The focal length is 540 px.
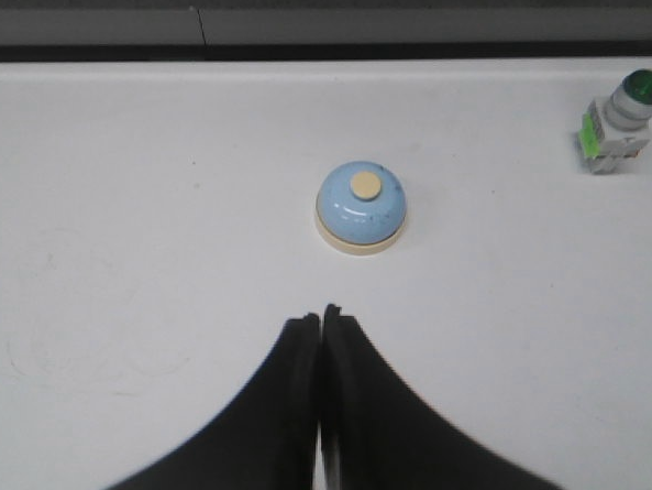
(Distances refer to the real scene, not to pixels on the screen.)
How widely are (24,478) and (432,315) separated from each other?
0.257 meters

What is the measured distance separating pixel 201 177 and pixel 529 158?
9.51 inches

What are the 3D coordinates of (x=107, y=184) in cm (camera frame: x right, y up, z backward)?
(-15.6, 4.3, -38.4)

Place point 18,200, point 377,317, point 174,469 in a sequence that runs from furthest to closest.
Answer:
point 18,200, point 377,317, point 174,469

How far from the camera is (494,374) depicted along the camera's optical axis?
1.104 ft

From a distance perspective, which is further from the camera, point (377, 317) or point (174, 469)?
point (377, 317)

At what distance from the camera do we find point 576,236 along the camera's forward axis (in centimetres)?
37.6

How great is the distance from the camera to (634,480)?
0.311 meters

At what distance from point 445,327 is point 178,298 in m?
0.173

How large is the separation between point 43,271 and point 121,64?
0.178 meters

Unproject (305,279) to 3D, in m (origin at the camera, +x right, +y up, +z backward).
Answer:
(-0.014, -0.023, -0.360)

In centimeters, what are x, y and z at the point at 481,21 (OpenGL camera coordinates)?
(11.9, 17.1, -41.2)

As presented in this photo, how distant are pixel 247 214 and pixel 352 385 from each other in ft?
0.981

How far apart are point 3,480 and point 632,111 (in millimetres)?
430

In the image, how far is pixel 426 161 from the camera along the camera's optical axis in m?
0.400

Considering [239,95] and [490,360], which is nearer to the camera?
[490,360]

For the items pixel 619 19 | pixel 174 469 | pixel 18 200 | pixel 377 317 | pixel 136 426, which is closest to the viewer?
pixel 174 469

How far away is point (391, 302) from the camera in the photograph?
1.165 ft

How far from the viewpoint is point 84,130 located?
0.402 metres

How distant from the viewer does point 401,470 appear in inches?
2.52

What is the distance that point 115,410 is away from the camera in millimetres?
323

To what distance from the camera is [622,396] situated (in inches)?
12.98

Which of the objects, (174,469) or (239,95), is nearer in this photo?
(174,469)
